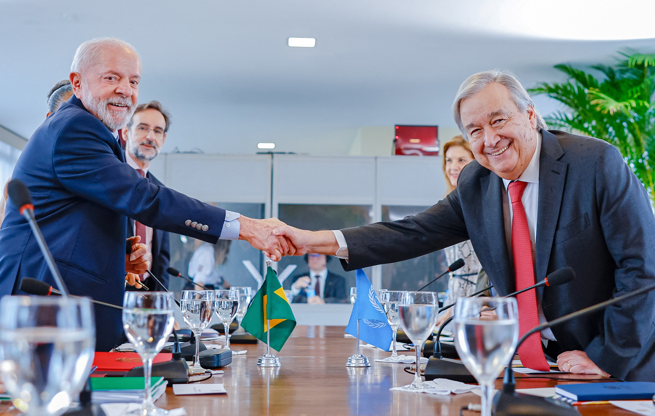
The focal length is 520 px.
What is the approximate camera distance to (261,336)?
4.75ft

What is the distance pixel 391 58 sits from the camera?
4.67m

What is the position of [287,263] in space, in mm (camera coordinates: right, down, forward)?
(-376, 517, 4875)

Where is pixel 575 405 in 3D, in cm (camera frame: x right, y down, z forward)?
(41, 33, 87)

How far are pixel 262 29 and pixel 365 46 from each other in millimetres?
879

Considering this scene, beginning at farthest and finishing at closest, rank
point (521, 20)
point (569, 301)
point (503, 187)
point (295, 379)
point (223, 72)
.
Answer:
1. point (223, 72)
2. point (521, 20)
3. point (503, 187)
4. point (569, 301)
5. point (295, 379)

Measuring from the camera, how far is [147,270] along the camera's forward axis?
178cm

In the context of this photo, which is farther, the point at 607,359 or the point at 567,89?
the point at 567,89

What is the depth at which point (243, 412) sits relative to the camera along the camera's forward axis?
0.83 meters

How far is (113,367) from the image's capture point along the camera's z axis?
1119 mm

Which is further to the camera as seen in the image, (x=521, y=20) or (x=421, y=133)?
(x=421, y=133)

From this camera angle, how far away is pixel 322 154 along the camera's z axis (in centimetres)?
621

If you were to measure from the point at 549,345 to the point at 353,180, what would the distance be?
3714mm

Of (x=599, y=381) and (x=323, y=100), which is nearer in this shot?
(x=599, y=381)

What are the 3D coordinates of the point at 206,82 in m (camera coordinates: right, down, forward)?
(-1.23, -1.27, 5.34)

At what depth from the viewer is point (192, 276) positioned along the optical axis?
4.76 metres

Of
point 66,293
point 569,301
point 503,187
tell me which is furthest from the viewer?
point 503,187

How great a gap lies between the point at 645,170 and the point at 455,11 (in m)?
2.13

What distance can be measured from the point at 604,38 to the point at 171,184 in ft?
13.0

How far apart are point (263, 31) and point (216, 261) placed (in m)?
2.06

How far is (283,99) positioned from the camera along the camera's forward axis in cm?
579

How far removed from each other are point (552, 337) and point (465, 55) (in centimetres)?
368

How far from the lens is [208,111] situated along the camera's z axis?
6.26 metres
